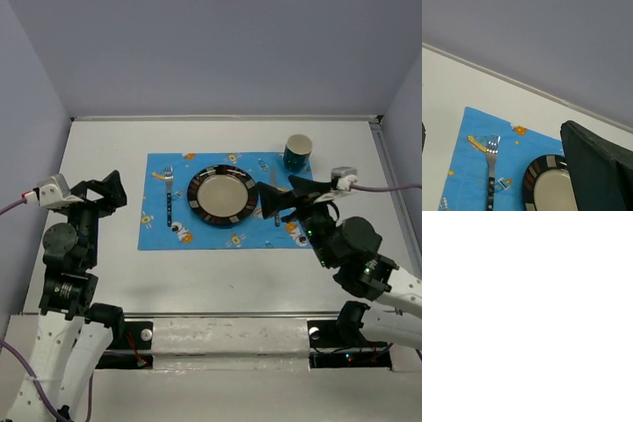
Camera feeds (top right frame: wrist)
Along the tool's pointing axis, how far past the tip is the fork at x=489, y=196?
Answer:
About 6.3 cm along the axis.
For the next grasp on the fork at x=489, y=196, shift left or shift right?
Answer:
Hmm, left.
